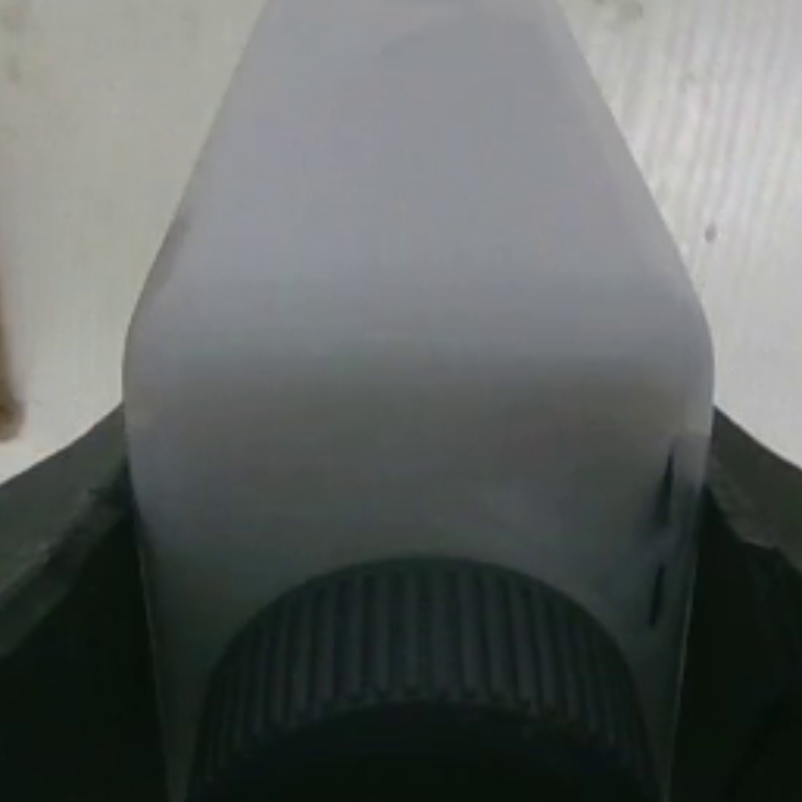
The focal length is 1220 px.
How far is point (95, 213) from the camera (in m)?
0.309
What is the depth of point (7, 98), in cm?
30.4
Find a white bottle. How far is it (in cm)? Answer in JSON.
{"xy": [419, 366], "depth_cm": 9.3}
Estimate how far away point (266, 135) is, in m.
0.123
